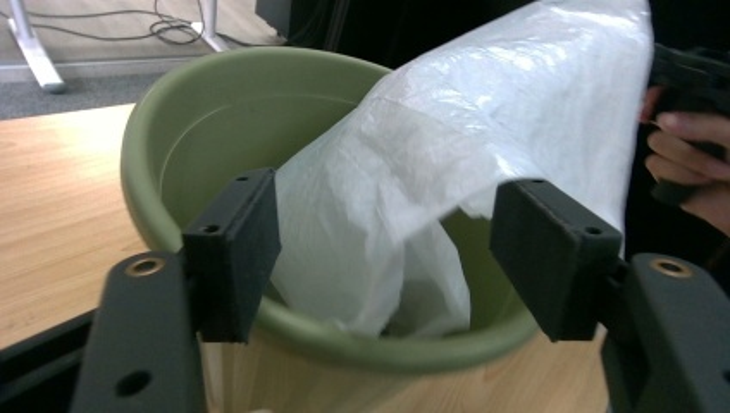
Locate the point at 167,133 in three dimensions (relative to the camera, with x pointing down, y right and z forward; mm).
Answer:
(-35, -93, 176)

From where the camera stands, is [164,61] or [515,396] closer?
[515,396]

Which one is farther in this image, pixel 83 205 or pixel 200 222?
pixel 83 205

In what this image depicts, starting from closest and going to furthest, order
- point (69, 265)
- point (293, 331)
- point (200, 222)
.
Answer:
point (200, 222) < point (293, 331) < point (69, 265)

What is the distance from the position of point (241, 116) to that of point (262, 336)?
16.3 centimetres

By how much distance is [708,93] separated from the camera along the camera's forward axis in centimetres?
23.8

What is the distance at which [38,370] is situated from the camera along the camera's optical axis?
0.061m

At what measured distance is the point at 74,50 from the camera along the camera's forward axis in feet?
4.936

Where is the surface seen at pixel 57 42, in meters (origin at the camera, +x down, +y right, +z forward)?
(-0.667, -1.246, 1.504)

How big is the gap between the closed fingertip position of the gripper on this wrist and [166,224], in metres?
0.072

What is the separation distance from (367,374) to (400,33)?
1610mm

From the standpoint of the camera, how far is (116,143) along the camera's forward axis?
1.329 ft

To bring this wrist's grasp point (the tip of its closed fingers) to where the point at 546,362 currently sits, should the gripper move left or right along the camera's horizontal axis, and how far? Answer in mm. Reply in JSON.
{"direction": "right", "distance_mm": 181}

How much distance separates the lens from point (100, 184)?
1.184 feet

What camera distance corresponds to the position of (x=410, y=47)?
5.060 feet

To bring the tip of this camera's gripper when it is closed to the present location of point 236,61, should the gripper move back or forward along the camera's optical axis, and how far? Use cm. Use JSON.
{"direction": "forward", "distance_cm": 10.9}

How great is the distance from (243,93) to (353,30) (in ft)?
4.861

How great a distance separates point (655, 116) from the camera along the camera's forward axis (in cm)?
27.6

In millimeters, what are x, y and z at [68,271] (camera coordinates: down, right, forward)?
(51, -236, 295)

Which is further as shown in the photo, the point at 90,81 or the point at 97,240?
the point at 90,81

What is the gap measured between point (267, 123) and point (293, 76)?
3.6 cm

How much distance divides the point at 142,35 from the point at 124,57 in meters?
0.242

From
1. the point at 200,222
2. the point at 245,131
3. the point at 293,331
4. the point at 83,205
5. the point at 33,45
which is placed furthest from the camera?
the point at 33,45

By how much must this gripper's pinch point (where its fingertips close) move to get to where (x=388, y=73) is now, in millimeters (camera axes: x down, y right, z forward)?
(-92, 12, 161)

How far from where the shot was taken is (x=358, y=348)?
0.117 meters

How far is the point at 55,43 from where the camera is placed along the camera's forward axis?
1.496m

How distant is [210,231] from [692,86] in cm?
30.8
